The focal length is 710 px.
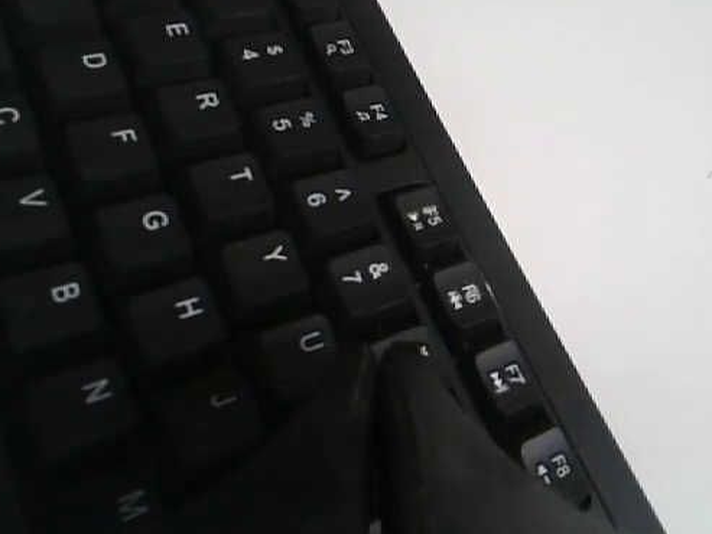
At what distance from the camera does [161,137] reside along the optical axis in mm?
145

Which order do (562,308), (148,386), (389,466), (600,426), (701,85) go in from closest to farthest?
1. (389,466)
2. (148,386)
3. (600,426)
4. (562,308)
5. (701,85)

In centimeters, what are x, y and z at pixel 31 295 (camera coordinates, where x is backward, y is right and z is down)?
(-12.4, -5.6, 0.5)

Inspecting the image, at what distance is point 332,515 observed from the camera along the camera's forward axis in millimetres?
66

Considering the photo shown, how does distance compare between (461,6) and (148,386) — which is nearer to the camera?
(148,386)

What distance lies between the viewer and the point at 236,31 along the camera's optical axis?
162 millimetres

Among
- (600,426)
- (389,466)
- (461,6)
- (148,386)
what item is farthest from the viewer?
(461,6)

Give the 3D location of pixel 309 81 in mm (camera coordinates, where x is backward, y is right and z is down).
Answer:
(-165, -11, -43)

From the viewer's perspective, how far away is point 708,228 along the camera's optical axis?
0.716ft

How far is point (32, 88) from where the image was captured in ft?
0.465

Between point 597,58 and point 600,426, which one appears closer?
point 600,426

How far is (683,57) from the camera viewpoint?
0.819ft

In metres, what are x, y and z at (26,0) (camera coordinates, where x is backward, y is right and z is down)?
(-0.147, -0.068, -0.055)

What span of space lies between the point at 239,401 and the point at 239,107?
2.59 inches

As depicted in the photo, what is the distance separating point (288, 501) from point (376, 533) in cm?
5.6

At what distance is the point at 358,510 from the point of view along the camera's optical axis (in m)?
0.069

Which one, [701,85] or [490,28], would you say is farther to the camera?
[701,85]

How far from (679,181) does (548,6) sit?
72 mm

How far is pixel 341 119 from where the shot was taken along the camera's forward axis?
16.2 cm

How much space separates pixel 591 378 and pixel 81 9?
148 millimetres

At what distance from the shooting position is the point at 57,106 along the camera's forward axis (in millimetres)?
140

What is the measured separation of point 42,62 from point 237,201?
0.156 ft
